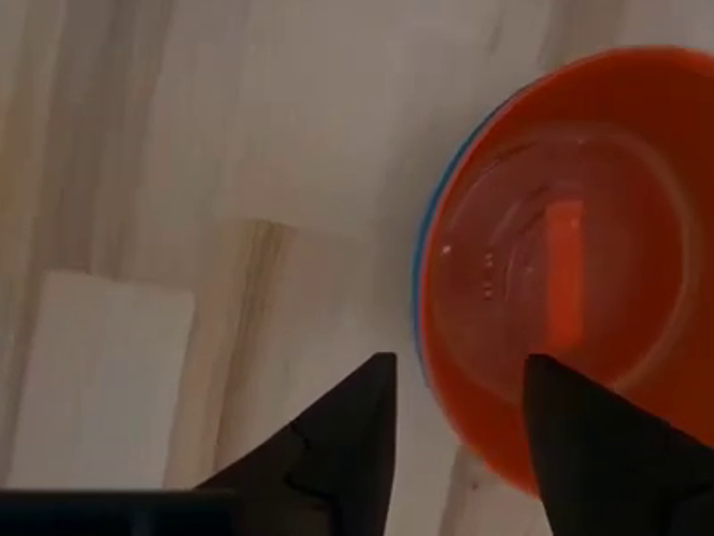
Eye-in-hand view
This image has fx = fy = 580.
Looking through the camera, the orange bowl near <682, 227> is about 18 cm away.
Looking through the camera, the spot at pixel <693, 122> is about 16 cm away.
Looking through the camera, the spot at pixel <40, 41> is about 16 cm away.
Looking through the camera, the spot at pixel <307, 302> is about 18 cm away.
Looking through the camera, the spot at pixel <495, 33> is about 17 cm away.
Looking through the camera, the spot at pixel <149, 293> is about 17 cm away.
The camera sees the spot at pixel <381, 229> at a depth of 18 cm.
Along the camera's viewing axis, the spot at pixel <27, 315> is 17 cm out.
